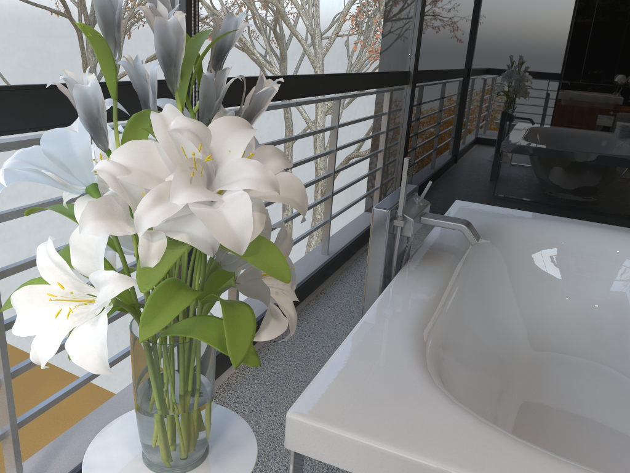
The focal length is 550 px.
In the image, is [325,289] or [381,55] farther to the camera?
[381,55]

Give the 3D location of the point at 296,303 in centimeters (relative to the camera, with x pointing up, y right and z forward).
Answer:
(-35, -9, 263)

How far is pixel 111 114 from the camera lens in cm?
130

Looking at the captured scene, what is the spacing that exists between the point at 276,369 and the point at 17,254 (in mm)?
1170

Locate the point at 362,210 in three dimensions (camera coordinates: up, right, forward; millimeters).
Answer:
(170, 392, 4484)

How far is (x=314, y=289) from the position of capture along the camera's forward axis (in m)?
2.83

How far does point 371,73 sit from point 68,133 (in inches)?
98.2

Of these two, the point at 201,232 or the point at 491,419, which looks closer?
the point at 201,232

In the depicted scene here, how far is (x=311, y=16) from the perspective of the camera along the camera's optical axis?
12310 millimetres

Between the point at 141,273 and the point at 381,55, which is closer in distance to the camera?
the point at 141,273

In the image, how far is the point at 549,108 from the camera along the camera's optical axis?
140 inches

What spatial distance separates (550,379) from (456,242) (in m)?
0.65

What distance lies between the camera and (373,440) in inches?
40.2

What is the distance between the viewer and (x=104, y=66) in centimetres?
74

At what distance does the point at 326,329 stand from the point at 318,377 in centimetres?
125

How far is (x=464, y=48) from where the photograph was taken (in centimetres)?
367

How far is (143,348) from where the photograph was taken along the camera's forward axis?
0.86 m

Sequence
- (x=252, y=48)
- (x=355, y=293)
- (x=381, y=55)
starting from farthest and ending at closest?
(x=252, y=48)
(x=381, y=55)
(x=355, y=293)

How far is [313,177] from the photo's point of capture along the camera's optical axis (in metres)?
3.39

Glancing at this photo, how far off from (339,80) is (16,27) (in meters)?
1.42

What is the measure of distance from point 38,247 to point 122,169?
0.19 m

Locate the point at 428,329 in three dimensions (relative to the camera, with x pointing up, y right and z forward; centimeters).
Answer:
(-27, 31, 150)

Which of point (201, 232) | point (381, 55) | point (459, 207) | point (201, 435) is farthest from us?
point (381, 55)
